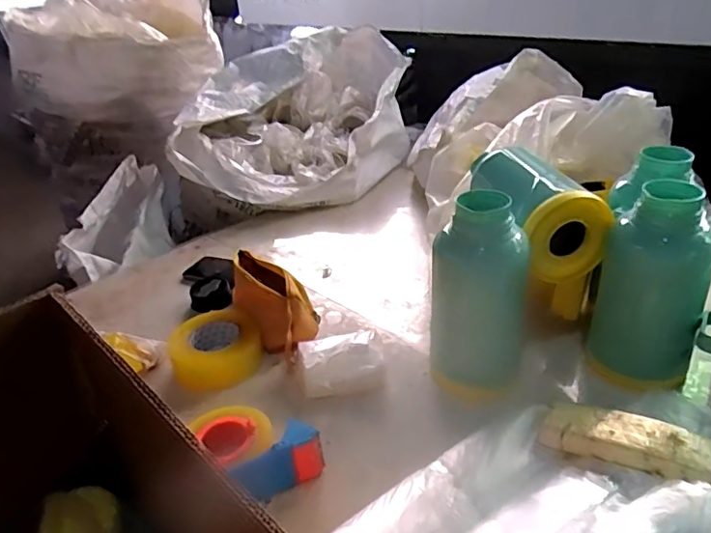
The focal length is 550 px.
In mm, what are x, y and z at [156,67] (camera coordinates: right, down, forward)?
(-580, -581, 1629)

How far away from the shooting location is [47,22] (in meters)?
1.936

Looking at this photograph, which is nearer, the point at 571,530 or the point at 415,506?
the point at 571,530

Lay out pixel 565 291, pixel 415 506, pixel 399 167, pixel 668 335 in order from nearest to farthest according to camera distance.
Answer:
pixel 415 506 → pixel 668 335 → pixel 565 291 → pixel 399 167

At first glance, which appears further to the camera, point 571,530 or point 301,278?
point 301,278

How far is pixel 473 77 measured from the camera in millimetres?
1326

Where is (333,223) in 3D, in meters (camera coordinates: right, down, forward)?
(-0.052, -0.104, 1.341)

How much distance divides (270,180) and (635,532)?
1.056m

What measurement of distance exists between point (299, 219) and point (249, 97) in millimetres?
426

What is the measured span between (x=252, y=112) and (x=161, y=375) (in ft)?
2.843

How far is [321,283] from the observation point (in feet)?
3.422

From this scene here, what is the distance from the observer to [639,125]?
43.56 inches

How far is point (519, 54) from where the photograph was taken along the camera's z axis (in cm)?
129.9

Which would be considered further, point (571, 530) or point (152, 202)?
point (152, 202)

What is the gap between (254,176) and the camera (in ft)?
4.320

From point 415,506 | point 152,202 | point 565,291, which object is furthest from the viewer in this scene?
point 152,202

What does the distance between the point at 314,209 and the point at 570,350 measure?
702 mm

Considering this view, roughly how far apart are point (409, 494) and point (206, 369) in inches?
15.10

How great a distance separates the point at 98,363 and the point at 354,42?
4.501 feet

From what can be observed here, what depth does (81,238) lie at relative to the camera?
124.6 cm

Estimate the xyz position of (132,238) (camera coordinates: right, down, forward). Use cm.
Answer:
(-48.3, -6.2, 121.5)

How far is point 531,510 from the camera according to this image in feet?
1.789

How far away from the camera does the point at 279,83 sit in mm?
1566
